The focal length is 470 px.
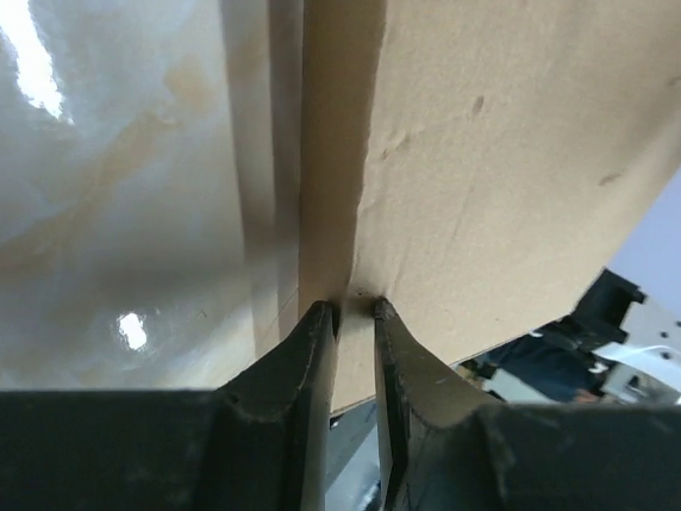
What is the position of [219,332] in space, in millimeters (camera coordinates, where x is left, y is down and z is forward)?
(36, 23, 141)

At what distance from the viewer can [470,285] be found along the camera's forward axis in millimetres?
173

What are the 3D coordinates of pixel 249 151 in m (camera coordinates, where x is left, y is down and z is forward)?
(0.022, -0.025, 0.111)

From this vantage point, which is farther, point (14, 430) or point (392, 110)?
point (392, 110)

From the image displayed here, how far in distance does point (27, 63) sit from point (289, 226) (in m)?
0.09

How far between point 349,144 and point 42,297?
6.7 centimetres

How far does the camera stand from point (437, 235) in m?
0.14

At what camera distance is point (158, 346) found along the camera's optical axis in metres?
0.12

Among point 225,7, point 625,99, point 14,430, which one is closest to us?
point 14,430

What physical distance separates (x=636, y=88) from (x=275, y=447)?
0.15m

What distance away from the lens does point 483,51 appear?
10.0cm

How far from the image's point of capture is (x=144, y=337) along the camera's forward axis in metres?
0.11

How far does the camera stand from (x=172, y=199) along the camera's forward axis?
9.8cm

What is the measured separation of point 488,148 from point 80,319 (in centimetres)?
10.5

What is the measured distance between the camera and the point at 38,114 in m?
0.07

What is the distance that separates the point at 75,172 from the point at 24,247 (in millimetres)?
15

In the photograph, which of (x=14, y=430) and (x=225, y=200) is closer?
(x=14, y=430)

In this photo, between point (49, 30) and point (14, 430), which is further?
point (49, 30)

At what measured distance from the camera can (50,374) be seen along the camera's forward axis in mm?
93

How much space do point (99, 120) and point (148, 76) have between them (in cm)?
1.1

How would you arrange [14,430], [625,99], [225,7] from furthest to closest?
[625,99]
[225,7]
[14,430]

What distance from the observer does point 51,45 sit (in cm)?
6.4

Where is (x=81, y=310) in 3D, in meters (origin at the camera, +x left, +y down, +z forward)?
(0.051, 0.011, 0.092)
